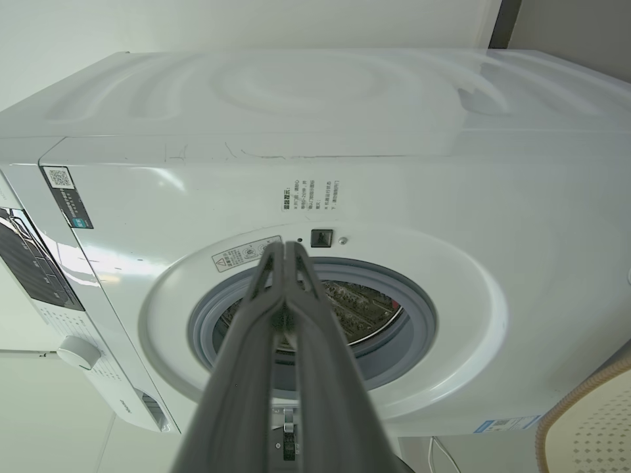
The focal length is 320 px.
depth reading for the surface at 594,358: 52 centimeters
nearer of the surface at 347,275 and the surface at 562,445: the surface at 347,275
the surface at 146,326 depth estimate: 41 centimeters
